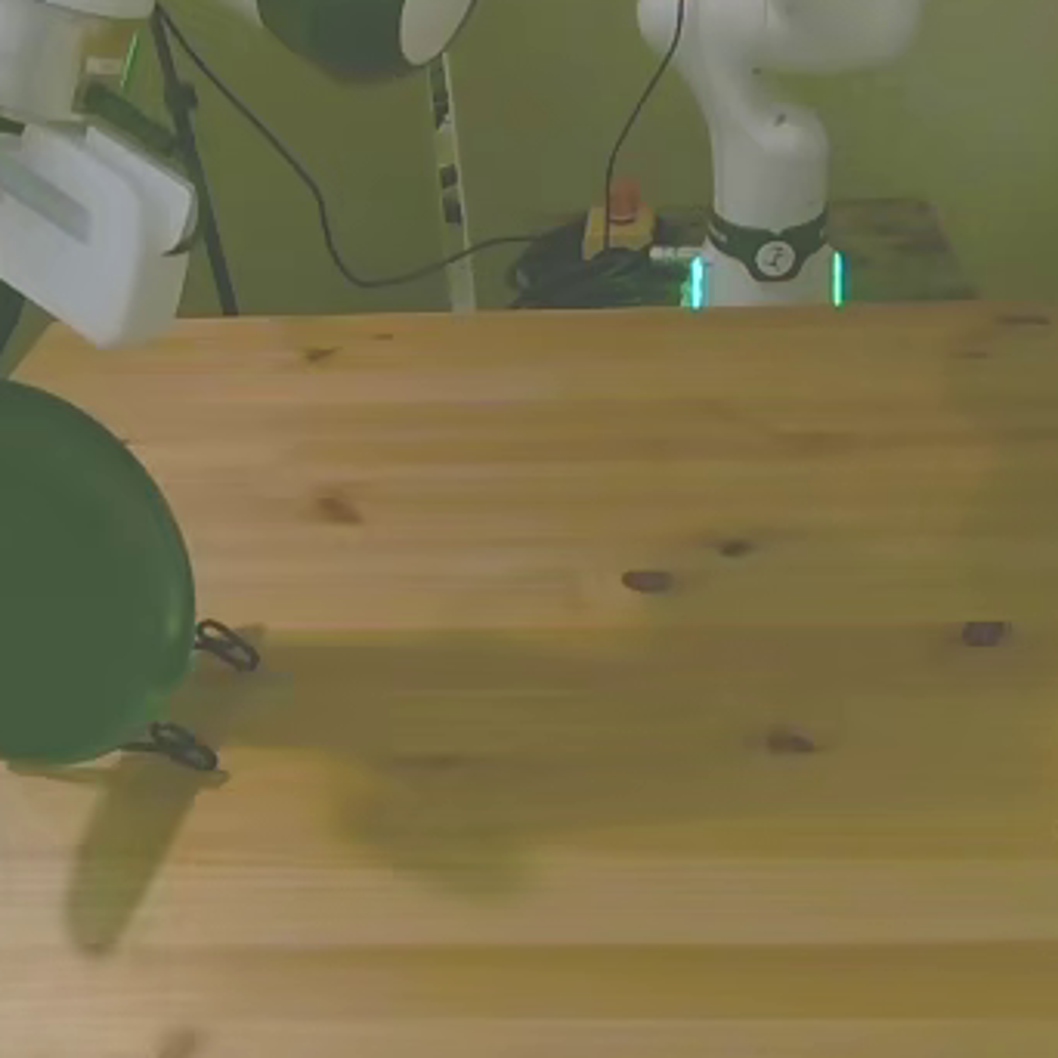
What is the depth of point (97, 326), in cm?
50.2
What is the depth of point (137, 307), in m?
0.501
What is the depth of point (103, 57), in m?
0.485
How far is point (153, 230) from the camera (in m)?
0.489
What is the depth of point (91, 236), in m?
0.492
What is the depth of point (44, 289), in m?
0.508
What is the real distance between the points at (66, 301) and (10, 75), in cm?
9.2
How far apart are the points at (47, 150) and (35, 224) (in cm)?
3.3
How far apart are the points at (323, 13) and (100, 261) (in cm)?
13.6
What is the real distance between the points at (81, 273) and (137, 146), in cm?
5.7
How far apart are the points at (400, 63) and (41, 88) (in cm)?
14.3
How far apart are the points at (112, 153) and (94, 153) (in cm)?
0.7
